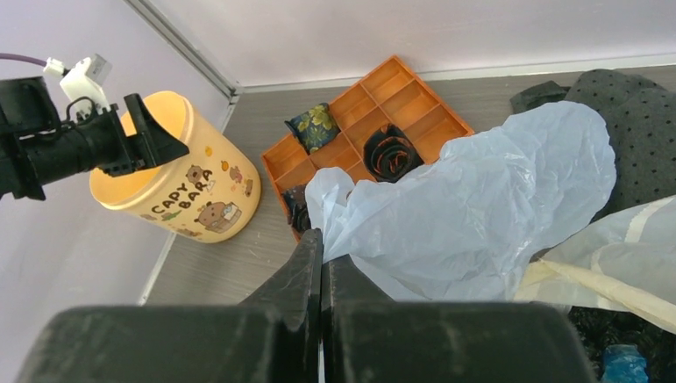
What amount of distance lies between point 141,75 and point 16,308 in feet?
1.778

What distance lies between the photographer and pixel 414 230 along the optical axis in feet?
0.495

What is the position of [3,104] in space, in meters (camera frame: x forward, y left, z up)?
(0.383, 0.347, 0.091)

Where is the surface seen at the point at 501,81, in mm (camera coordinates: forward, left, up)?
(682, -293, 197)

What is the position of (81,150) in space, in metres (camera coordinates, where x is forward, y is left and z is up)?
(0.444, 0.307, 0.049)

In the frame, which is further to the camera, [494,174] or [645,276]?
[645,276]

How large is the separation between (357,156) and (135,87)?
54.3 centimetres

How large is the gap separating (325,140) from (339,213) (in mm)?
598

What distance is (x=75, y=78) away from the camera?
46.5 centimetres

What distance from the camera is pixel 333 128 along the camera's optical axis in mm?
726

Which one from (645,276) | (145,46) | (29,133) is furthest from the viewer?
(145,46)

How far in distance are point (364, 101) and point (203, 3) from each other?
1.313 feet

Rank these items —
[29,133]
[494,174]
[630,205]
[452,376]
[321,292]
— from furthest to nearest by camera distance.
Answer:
1. [630,205]
2. [29,133]
3. [494,174]
4. [321,292]
5. [452,376]

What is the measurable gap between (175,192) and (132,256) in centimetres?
37.0

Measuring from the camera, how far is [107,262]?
0.838 meters

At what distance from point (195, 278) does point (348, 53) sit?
577 mm

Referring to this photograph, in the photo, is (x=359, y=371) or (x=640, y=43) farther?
(x=640, y=43)

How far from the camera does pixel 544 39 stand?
2.057 ft

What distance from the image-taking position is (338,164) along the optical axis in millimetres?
757

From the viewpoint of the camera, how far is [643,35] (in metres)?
0.571

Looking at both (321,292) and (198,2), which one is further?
(198,2)

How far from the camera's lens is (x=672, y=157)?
0.439 m

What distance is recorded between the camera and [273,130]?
2.956 feet
